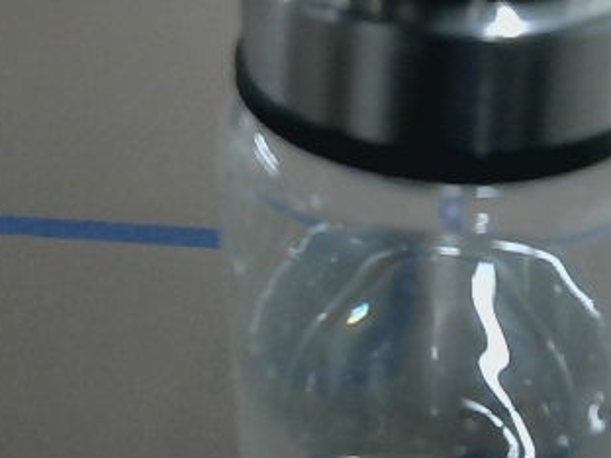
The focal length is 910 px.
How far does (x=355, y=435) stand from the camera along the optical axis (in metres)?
0.14

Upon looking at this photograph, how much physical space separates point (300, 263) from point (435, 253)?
2.1cm

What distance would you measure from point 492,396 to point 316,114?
7.5cm

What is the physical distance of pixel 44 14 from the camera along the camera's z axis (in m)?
0.46

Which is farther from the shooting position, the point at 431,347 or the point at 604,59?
the point at 431,347

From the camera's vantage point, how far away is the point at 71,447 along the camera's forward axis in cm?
25.4

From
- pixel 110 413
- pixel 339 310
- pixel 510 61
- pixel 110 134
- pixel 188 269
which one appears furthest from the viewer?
pixel 110 134

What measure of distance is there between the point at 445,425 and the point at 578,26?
0.08 metres

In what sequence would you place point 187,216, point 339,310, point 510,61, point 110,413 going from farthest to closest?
point 187,216
point 110,413
point 339,310
point 510,61

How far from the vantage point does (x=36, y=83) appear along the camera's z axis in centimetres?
40.8

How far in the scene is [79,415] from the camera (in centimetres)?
26.2

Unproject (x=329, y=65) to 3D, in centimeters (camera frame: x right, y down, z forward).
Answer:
(0.2, -1.7, 9.1)

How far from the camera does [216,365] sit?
27.7 cm

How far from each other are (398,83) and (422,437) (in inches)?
2.90

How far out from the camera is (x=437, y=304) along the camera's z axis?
13.7 cm

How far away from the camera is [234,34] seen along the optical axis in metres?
0.45

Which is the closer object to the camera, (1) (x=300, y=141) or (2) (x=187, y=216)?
(1) (x=300, y=141)

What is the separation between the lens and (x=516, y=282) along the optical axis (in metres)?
0.16

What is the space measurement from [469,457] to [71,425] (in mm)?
141

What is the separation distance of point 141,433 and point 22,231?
0.339 ft

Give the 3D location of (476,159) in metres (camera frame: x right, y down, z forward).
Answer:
(0.018, -0.007, 0.092)

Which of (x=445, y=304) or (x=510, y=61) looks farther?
(x=445, y=304)

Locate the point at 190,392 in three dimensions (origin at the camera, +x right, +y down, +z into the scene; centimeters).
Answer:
(-3.2, 4.6, 26.8)
